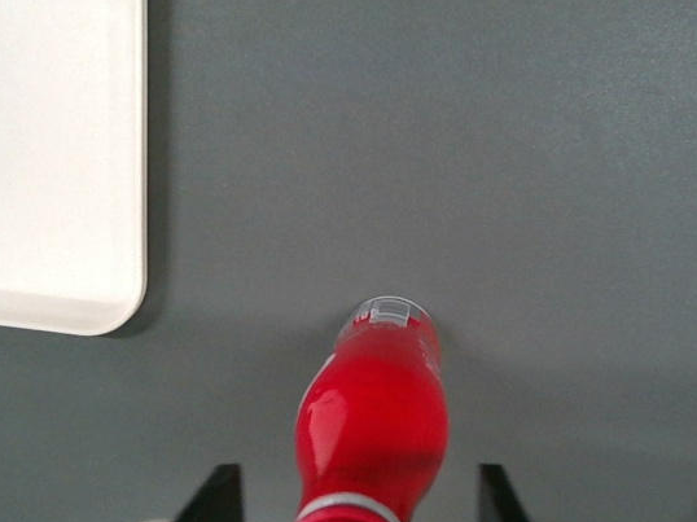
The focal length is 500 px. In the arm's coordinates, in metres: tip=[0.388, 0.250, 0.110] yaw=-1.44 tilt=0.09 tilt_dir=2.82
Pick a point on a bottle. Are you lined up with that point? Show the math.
Bottle: pixel (368, 444)
Going straight down, the gripper lands at: (377, 358)
Offset right in the image: about 0.006 m
Offset up in the image: about 0.015 m, after correcting for the viewing angle (in raw pixels, the point is below the landing spot)
Image right, in the arm's axes = (cos(yaw), sin(yaw)) = (cos(-1.44), sin(-1.44)) = (0.130, -0.991)
Image up, in the arm's axes = (-sin(yaw), cos(yaw)) = (0.991, 0.130)
Move = offset right * image right + offset up * image up = 0.006 * (0.130, -0.991) + 0.015 * (0.991, 0.130) = (0.016, -0.004) m
Goal = tip + move = (0.388, 0.250) + (0.016, -0.004) = (0.404, 0.246) m
Distance to move = sqrt(0.016^2 + (-0.004)^2) = 0.016 m
Lined up (within 0.02 m)? 0.016 < 0.02, so yes
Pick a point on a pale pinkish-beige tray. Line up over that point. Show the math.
Pale pinkish-beige tray: pixel (42, 169)
Going straight down, the gripper lands at: (377, 358)
Offset right in the image: about -0.174 m
Offset up in the image: about 0.108 m
Image right, in the arm's axes = (cos(yaw), sin(yaw)) = (cos(-1.44), sin(-1.44)) = (0.130, -0.991)
Image up, in the arm's axes = (-sin(yaw), cos(yaw)) = (0.991, 0.130)
Move = offset right * image right + offset up * image up = -0.174 * (0.130, -0.991) + 0.108 * (0.991, 0.130) = (0.084, 0.186) m
Goal = tip + move = (0.388, 0.250) + (0.084, 0.186) = (0.472, 0.436) m
Distance to move = sqrt(0.084^2 + 0.186^2) = 0.204 m
Lined up before moving (within 0.02 m)? 0.204 >= 0.02, so no
